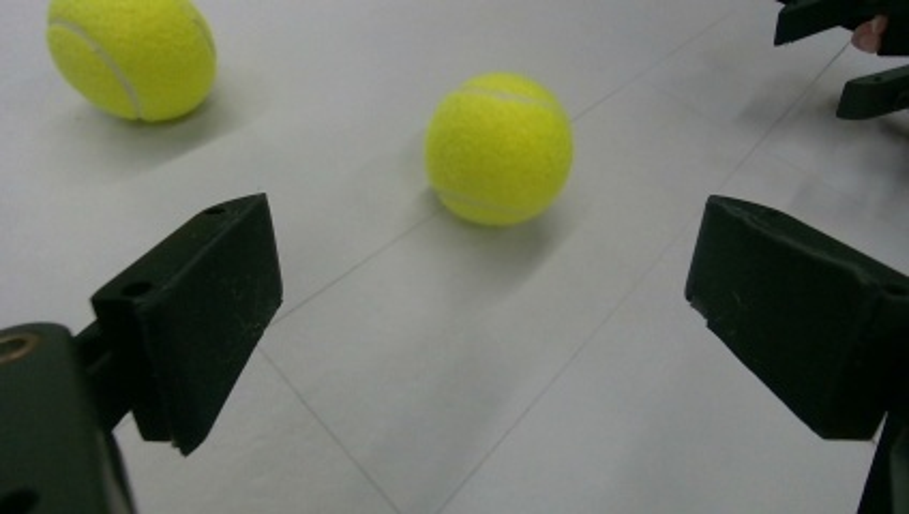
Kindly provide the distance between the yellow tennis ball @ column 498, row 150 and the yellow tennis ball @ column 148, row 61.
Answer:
15.6 cm
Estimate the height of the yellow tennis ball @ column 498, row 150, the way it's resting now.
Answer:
6.1 cm
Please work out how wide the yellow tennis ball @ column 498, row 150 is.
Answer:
6.3 cm
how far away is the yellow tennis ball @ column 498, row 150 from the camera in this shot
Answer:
18.5 cm
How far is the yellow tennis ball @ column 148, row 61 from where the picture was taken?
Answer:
20.0 cm
